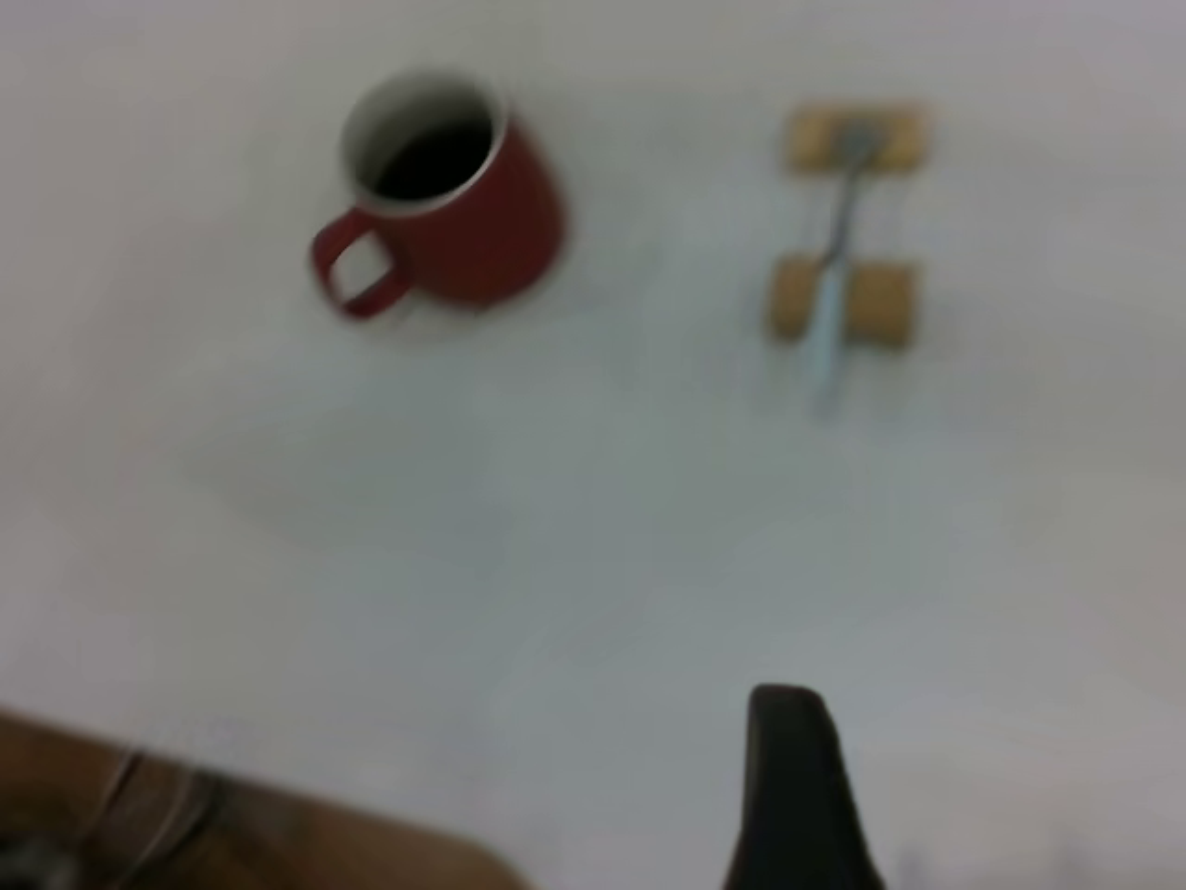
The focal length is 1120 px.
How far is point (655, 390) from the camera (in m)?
0.514
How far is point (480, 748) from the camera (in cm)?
47.1
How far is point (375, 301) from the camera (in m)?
0.551
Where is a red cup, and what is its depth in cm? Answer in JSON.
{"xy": [471, 236], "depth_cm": 49.3}
